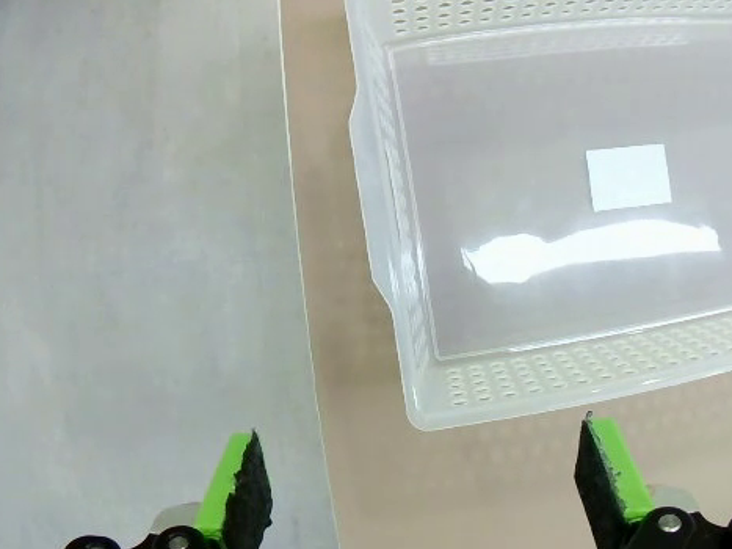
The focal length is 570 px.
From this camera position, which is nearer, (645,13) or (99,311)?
(645,13)

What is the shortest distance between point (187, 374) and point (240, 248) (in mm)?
311

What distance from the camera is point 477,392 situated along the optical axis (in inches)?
10.43

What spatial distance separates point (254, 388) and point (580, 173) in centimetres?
102.9

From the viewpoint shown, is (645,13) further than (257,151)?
No

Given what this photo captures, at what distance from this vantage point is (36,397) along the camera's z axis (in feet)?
4.20

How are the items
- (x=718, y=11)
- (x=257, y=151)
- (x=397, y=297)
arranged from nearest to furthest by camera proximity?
(x=397, y=297), (x=718, y=11), (x=257, y=151)

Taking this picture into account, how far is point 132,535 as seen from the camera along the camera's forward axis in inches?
50.38

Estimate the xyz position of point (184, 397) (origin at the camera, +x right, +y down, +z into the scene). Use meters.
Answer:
(-0.416, 0.279, 1.233)

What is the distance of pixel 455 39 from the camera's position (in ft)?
0.99

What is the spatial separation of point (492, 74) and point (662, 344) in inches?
6.94

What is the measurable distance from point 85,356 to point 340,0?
47.75 inches

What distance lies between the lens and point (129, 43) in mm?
1187

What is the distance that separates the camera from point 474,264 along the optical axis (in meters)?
0.31

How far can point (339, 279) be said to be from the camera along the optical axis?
1.042 feet

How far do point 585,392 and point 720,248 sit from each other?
0.14 meters

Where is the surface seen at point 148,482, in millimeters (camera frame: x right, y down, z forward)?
(-538, 505, 1260)

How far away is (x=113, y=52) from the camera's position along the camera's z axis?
1.19m

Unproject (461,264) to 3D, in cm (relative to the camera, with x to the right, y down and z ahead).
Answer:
(5.3, -0.6, 31.0)

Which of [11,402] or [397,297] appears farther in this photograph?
[11,402]

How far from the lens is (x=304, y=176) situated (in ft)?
1.03

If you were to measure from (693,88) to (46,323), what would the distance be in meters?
1.41

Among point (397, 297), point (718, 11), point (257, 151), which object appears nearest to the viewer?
point (397, 297)
